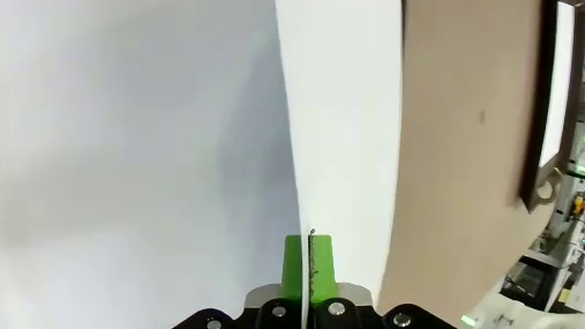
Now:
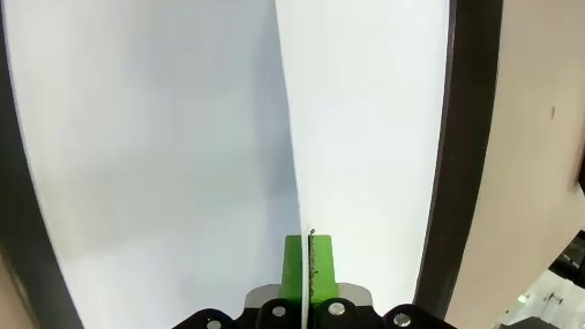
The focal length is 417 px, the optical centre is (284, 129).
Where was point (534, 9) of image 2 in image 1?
[455, 8]
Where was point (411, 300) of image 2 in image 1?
hidden
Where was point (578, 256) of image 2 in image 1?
[533, 287]
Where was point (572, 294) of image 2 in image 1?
[524, 315]
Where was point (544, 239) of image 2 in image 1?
[485, 254]
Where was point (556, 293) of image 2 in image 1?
[506, 314]
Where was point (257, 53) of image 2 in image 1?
[147, 10]
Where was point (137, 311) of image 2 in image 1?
[24, 270]
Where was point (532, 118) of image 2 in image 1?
[459, 120]
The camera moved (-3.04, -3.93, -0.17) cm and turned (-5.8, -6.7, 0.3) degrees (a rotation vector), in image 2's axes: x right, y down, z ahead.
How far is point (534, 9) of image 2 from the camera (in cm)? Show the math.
Same point in image 1: (455, 8)
Lens distortion: too large to triangulate
Estimated depth ≈ 32.6 cm
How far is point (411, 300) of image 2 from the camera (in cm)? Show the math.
Same point in image 1: hidden, so can't triangulate
Estimated depth ≈ 33.7 cm
